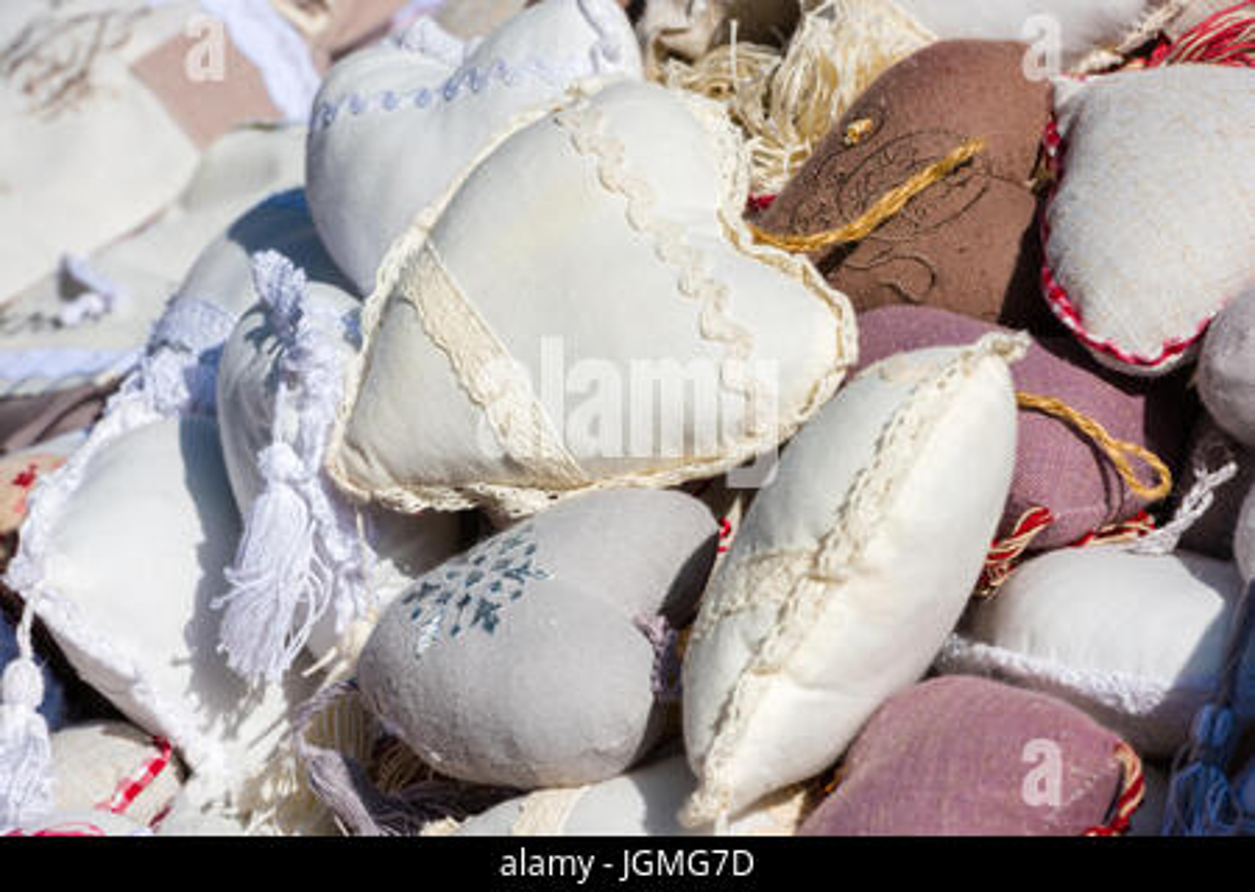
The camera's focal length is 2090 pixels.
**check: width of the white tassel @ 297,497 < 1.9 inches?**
Yes.

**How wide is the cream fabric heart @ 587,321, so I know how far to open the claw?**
4.3 inches.

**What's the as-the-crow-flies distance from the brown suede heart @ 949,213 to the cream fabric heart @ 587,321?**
3.5 inches.

